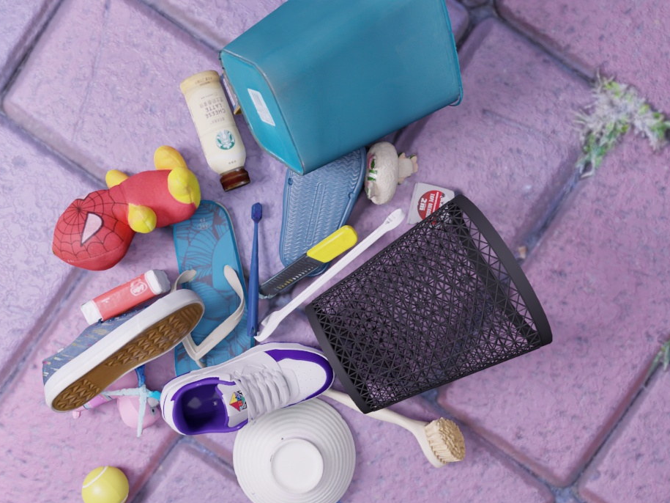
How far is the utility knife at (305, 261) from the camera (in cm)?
92.7
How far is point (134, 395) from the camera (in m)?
0.91
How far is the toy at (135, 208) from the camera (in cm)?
90.9
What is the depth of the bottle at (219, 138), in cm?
93.2
